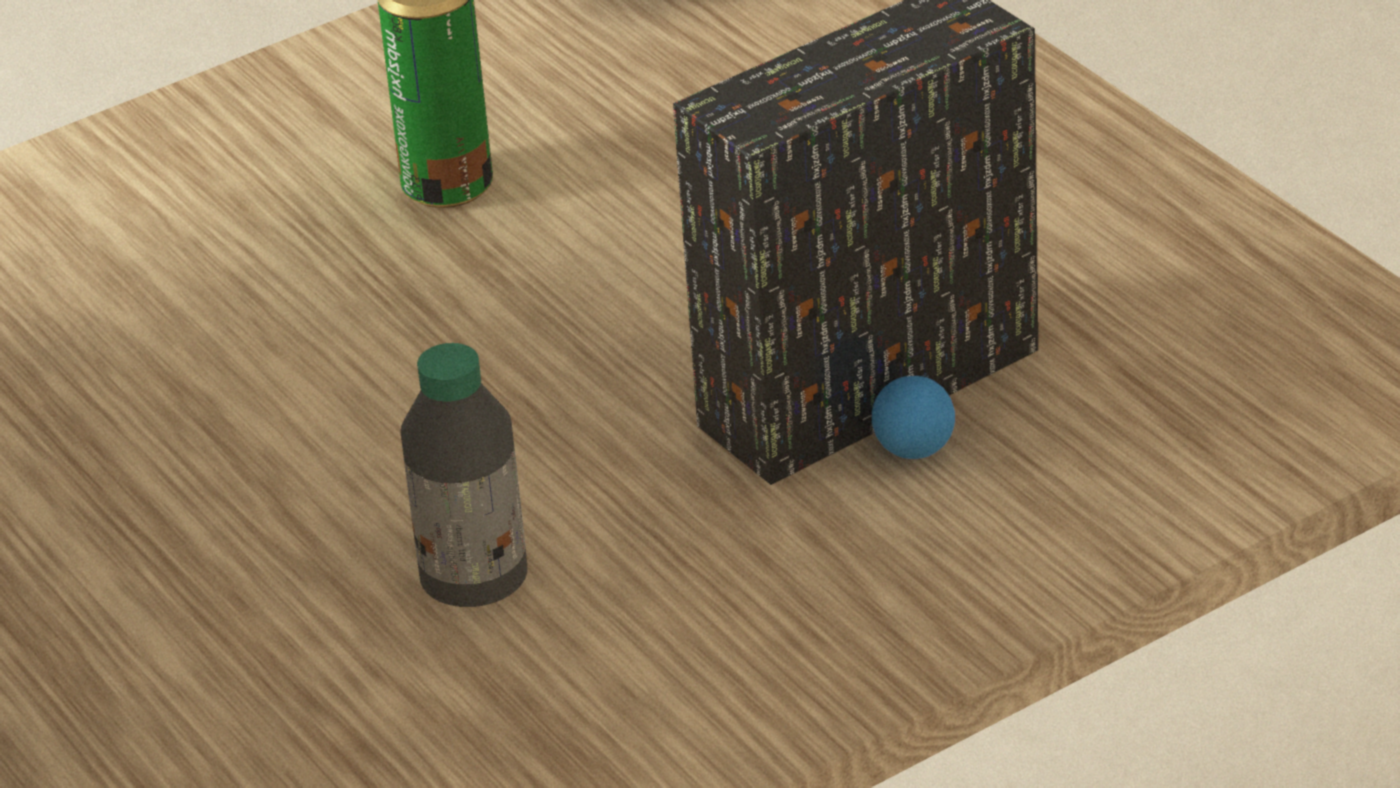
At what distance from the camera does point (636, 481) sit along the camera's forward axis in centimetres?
207.0

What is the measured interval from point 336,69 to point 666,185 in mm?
243

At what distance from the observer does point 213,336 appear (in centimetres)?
219.4

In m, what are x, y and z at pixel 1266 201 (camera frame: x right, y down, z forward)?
(0.315, -0.107, 2.236)

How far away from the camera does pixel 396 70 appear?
7.308 ft

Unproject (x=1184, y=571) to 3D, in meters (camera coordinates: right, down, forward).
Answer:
(0.240, 0.088, 1.987)

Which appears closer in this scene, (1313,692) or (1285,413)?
(1285,413)

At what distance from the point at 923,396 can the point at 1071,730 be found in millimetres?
980

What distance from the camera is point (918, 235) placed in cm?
203.7

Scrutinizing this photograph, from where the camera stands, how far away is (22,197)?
2.314 meters

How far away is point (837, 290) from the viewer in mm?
2020

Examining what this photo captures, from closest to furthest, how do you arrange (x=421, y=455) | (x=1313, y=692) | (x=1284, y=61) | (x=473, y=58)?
(x=421, y=455) → (x=473, y=58) → (x=1313, y=692) → (x=1284, y=61)

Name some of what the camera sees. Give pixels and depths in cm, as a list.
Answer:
- box (858, 225): 200.6 cm

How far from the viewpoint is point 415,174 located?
2266mm

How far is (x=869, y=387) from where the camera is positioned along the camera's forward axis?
6.790 feet

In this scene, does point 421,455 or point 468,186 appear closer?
point 421,455

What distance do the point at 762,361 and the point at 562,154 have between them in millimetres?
345

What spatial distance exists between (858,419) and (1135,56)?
1693mm
